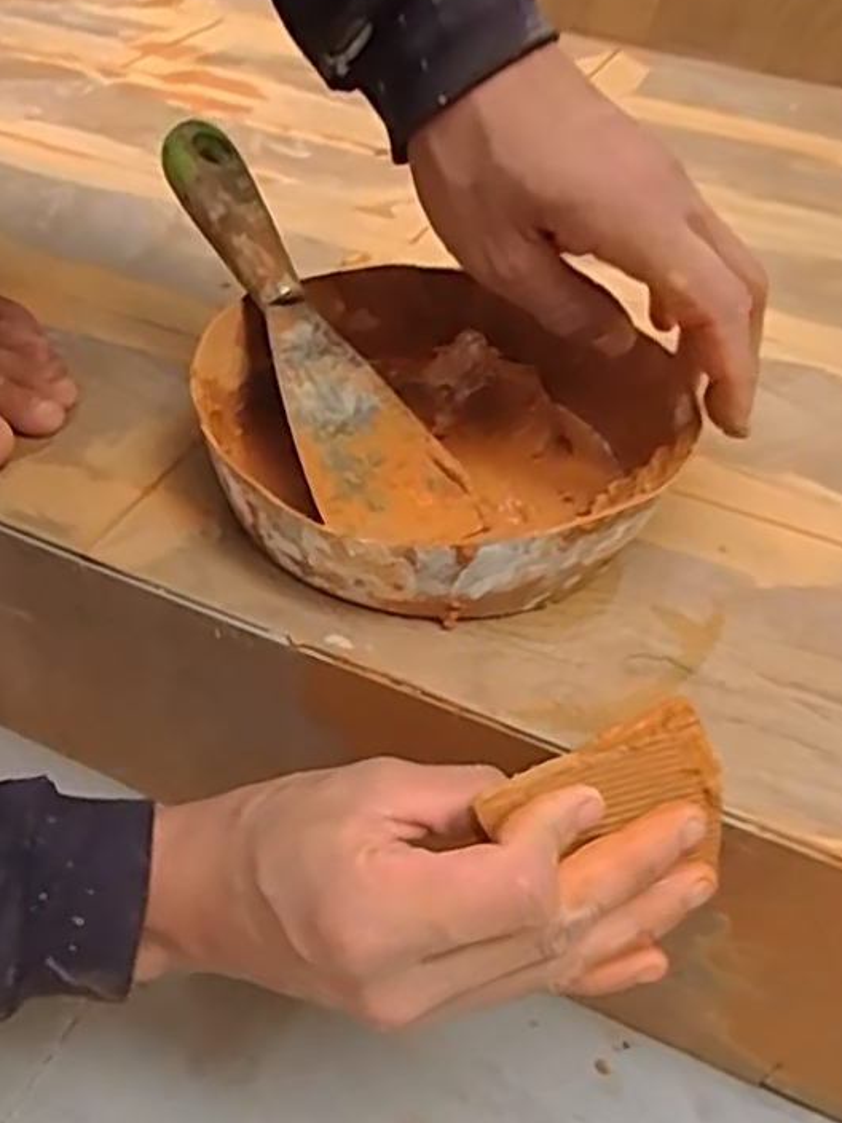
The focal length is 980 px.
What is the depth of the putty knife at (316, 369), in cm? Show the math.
Edges: (164, 137), (450, 543)
Physical size across the line of sight ≈ 19.4 cm
Size in the image = √((450 − 164)² + (543 − 137)²) = 497 px
Distance from the camera = focal length × physical size / size in the image = 980 × 19.4 / 497 = 38.3 cm
